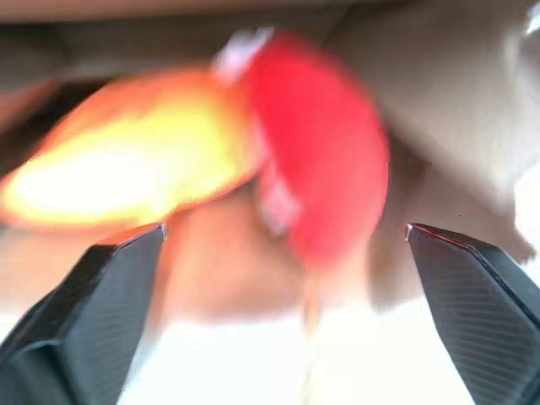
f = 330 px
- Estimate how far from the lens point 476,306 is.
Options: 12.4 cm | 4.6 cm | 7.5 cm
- 7.5 cm
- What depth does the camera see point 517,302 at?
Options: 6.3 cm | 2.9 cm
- 6.3 cm
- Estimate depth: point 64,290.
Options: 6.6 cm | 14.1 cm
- 6.6 cm
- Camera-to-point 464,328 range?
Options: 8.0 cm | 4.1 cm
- 8.0 cm
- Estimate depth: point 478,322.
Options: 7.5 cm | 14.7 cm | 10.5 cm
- 7.5 cm
